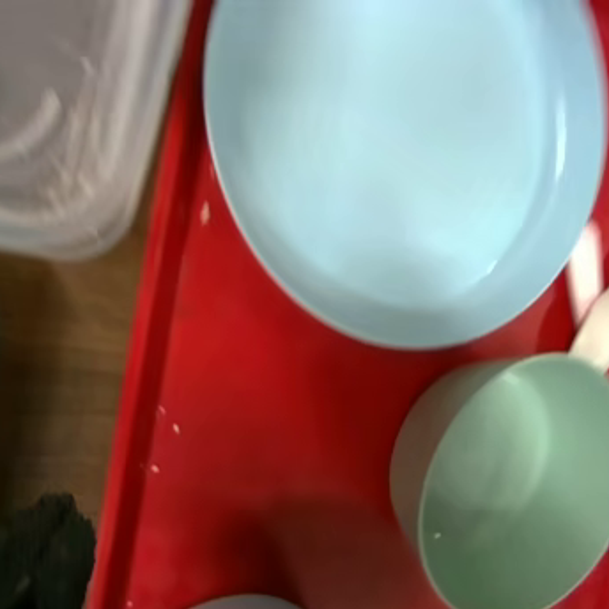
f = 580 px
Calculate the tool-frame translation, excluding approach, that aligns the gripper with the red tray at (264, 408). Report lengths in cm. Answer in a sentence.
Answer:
You'd move 3.6 cm to the left and 6.3 cm down.
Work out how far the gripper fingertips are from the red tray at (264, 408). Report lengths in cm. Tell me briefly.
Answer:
Roughly 14.4 cm.
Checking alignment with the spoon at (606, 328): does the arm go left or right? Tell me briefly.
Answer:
Right, that's it.
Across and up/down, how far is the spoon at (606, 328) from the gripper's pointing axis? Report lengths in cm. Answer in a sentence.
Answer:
In the gripper frame, pointing the fingers straight at the spoon at (606, 328) calls for a shift of 12.9 cm to the right and 6.0 cm down.
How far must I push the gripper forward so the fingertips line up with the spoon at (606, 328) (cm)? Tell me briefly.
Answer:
Estimated 19.1 cm.
